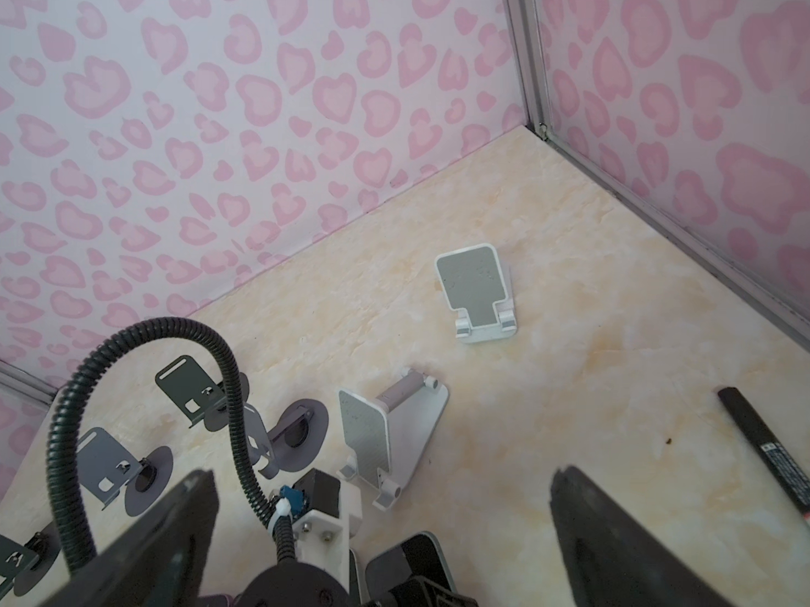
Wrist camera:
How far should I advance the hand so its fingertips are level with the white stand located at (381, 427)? 17.4 cm.
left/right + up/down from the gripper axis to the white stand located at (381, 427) 0.4 cm to the right, 16.8 cm down.
